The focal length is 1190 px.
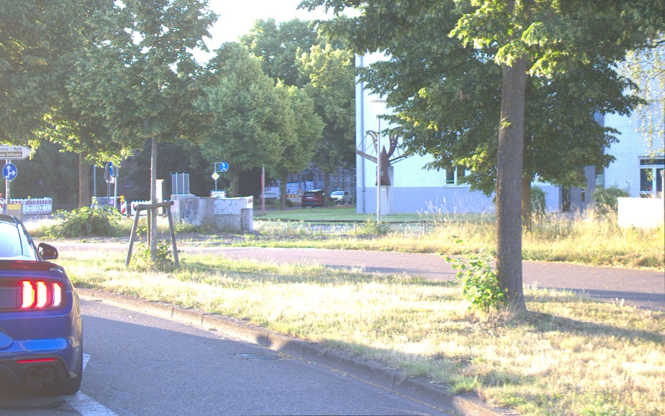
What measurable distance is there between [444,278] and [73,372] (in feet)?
33.9

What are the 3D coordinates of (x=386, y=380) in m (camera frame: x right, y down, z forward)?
(0.44, 1.38, 9.32)

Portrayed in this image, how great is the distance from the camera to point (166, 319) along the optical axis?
1346 centimetres

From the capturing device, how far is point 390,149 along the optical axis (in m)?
59.7

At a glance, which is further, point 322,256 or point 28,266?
point 322,256

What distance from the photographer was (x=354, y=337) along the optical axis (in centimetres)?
1059

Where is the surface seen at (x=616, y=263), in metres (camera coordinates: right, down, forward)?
(4.83, 1.00, 20.05)

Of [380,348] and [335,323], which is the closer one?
[380,348]

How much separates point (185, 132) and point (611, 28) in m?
8.93

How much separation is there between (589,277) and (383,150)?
149 ft

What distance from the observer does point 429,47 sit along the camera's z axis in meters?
25.6

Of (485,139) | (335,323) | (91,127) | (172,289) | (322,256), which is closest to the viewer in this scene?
(335,323)

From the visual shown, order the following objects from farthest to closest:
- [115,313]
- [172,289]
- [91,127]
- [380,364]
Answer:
[91,127] > [172,289] > [115,313] > [380,364]

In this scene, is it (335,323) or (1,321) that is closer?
(1,321)

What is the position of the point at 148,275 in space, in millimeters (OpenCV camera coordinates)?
(-2743, 1076, 17867)

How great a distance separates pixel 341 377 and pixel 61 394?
223 cm

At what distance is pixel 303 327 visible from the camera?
1164cm

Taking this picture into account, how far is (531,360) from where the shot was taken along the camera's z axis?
9.35 metres

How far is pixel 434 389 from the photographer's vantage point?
8.60m

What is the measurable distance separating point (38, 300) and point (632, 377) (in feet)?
13.9

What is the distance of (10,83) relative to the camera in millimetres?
26878

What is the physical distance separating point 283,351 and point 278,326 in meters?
0.75

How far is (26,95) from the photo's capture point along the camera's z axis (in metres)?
26.5
